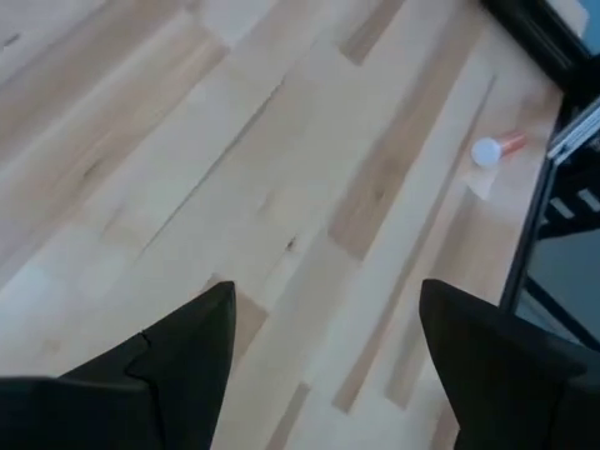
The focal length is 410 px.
Query: camera-to-point at (436, 131) minus camera-to-point at (479, 346)? Measure in centimetres.
Result: 31.1
Query: camera-to-point at (524, 271) minus camera-to-point at (490, 386)? Measure in centimetres.
Result: 32.2
Query: camera-to-point at (213, 78) minus camera-to-point at (131, 253)? Measure in centimetres.
Result: 5.3
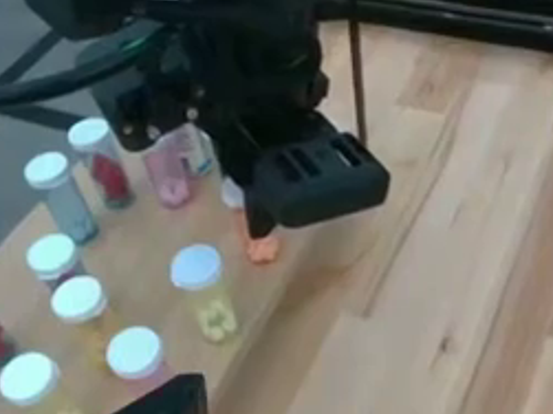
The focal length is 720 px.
Query: camera-to-point at (428, 73) minus camera-to-point at (3, 254)? Measure in centimetres.
Result: 14.5
